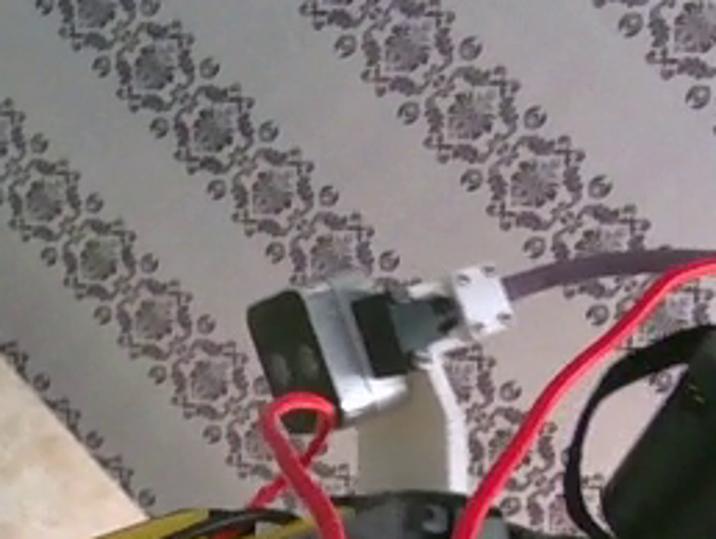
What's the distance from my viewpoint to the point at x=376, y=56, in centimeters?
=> 72 centimeters
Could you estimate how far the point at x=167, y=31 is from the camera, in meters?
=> 0.76 meters
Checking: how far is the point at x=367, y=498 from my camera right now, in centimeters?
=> 25 centimeters
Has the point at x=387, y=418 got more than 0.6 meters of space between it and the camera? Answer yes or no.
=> no
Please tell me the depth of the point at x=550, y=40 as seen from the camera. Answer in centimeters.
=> 69 centimeters
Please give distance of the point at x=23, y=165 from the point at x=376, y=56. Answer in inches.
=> 11 inches
